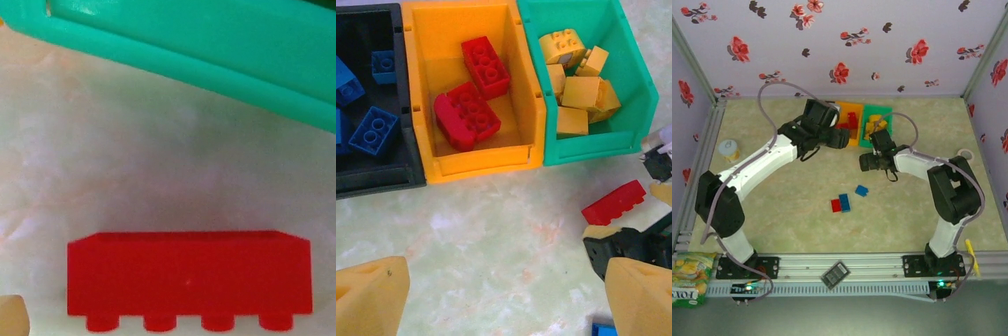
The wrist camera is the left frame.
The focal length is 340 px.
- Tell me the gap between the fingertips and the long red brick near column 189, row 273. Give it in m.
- Approximately 0.011 m.
